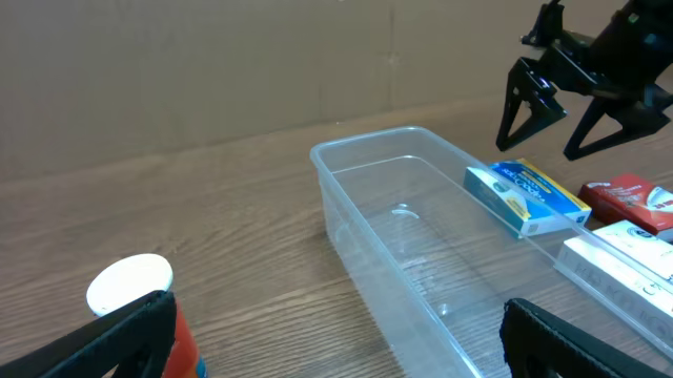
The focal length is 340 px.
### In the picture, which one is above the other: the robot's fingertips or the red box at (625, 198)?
the red box at (625, 198)

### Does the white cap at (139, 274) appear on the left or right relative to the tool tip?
left

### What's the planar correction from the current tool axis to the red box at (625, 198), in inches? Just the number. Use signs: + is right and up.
[12.1, -3.8]

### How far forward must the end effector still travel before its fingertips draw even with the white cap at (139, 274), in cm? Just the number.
5.1

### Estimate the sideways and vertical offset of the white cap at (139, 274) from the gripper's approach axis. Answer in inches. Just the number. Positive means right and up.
[-3.5, -1.2]

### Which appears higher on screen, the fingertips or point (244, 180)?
point (244, 180)

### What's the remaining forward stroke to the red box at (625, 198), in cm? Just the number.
25.2

